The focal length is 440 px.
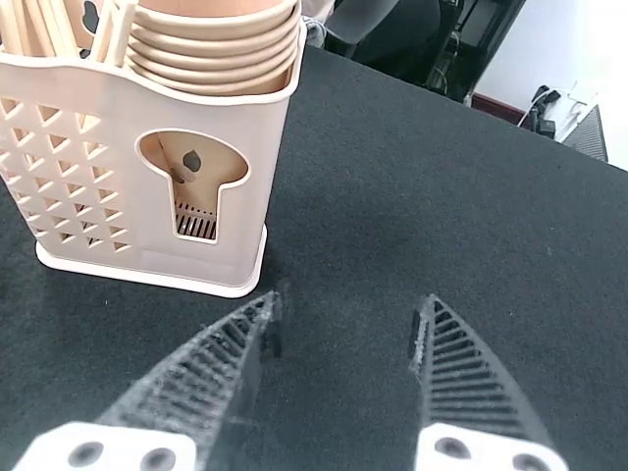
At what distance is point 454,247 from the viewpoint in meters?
0.345

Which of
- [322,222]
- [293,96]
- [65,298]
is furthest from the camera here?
[293,96]

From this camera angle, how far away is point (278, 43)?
0.540 ft

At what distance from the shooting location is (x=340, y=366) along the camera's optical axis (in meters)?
0.272

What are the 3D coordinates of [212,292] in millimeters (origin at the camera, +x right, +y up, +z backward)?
(-61, -40, -283)

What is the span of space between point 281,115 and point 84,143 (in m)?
0.086

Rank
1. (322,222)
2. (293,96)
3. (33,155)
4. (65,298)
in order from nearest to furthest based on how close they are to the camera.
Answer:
(33,155), (65,298), (322,222), (293,96)

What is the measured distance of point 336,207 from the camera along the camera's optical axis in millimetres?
348

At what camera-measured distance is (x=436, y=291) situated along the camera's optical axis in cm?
31.6

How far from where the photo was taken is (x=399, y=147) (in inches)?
16.01

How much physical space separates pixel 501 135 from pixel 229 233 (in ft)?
1.072

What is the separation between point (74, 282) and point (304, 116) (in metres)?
0.238

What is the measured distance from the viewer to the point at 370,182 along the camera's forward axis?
37.2 cm

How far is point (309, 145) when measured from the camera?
0.387 m

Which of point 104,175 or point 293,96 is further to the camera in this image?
point 293,96

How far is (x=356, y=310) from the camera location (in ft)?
0.973

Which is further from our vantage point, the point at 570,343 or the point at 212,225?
the point at 570,343

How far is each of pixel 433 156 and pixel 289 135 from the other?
0.433 feet

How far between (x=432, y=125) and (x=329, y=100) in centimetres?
10.3

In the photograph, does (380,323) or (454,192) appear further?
(454,192)

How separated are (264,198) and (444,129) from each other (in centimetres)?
27.5

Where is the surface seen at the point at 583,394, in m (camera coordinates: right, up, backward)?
(0.178, -0.107, -0.290)

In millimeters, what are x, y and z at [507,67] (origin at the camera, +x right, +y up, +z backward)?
(718, 587, -1614)
